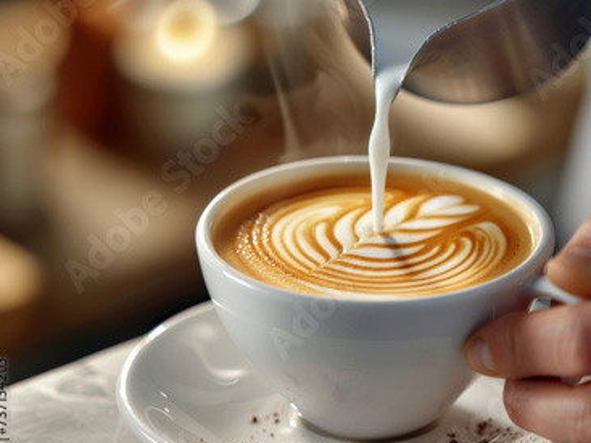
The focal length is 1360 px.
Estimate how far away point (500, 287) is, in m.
0.384
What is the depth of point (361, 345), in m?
0.376
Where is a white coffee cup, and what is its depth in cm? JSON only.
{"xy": [358, 334], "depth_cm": 37.4}
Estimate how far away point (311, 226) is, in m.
0.433
